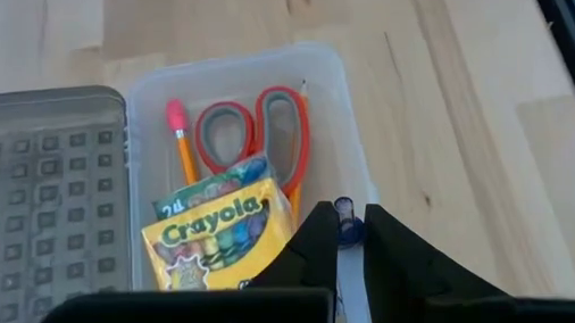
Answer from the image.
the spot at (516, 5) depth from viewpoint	10 inches
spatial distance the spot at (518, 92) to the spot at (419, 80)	3 inches
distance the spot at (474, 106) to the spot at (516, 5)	4 inches
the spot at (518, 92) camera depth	9 inches
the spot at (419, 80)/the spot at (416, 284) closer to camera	The spot at (416, 284)
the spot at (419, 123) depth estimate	9 inches
